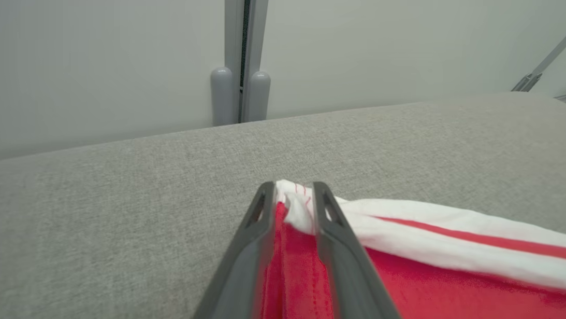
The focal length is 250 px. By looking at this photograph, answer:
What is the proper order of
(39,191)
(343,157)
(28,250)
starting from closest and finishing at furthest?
1. (28,250)
2. (39,191)
3. (343,157)

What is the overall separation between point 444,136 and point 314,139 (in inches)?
5.38

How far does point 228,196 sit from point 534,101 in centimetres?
49.4

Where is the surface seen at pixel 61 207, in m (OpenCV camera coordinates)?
(-0.110, 0.024, 0.129)

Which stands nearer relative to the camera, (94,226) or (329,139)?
(94,226)

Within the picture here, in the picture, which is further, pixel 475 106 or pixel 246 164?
pixel 475 106

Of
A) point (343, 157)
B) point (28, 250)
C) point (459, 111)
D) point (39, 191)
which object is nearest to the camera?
point (28, 250)

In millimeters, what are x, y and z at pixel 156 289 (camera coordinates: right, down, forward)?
(-54, 56, 108)

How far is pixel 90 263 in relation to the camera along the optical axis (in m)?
0.112

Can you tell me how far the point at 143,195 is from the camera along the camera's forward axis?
0.140 m

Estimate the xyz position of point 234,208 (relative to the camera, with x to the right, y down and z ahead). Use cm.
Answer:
(-2.7, 2.7, 14.2)

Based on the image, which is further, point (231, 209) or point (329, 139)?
point (329, 139)

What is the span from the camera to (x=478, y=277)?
119mm

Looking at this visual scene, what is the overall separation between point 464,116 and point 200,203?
295 mm

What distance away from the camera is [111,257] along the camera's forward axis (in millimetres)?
115

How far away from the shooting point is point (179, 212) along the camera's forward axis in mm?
136

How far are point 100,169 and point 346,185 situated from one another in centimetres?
14.7

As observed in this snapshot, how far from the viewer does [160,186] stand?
0.146 meters

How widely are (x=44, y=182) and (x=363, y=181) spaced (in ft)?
0.610

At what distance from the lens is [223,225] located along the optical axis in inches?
5.26

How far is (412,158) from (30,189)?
0.246m

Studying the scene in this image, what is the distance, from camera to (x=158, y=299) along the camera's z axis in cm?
10.6

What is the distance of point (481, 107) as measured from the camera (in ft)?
1.006
